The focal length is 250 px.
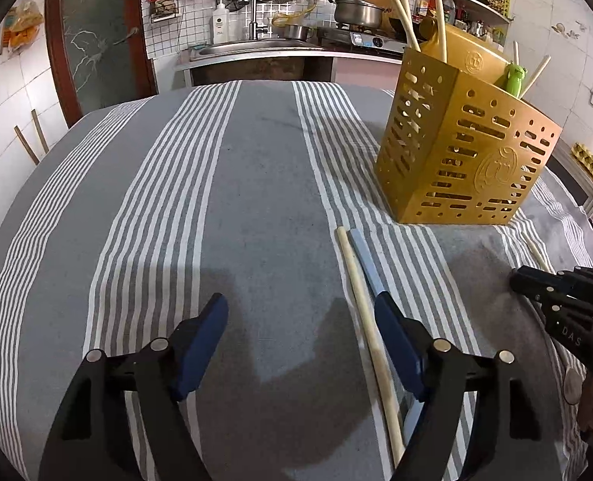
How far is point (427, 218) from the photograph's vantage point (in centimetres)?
18.4

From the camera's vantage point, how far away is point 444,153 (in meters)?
0.134

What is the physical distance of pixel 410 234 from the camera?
0.177 metres

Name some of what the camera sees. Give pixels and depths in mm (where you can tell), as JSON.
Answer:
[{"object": "pale chopstick", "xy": [363, 299], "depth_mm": 142}, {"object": "sink", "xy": [256, 48]}, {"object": "yellow perforated utensil holder", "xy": [463, 148], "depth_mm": 129}, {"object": "light blue spoon", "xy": [365, 259], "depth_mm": 161}, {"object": "green utensil", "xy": [512, 78]}, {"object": "pot", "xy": [357, 10]}]

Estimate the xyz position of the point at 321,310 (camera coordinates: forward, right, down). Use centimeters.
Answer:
(13.8, 1.5, 4.1)

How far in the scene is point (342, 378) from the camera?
0.372 feet

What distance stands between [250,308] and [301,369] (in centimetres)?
4.6

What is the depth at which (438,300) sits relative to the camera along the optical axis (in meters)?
0.144

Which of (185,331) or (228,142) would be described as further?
(228,142)

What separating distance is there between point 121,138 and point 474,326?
1.435 feet

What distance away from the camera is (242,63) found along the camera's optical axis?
0.726 meters

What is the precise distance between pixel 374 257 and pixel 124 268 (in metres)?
0.177

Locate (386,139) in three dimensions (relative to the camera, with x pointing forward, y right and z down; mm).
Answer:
(197, 81, -91)

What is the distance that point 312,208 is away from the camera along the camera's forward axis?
187 millimetres

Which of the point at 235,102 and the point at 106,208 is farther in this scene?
the point at 235,102

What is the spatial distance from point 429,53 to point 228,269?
0.227 meters

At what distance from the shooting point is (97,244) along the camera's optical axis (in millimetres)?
152

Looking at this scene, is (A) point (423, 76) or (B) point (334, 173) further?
(B) point (334, 173)
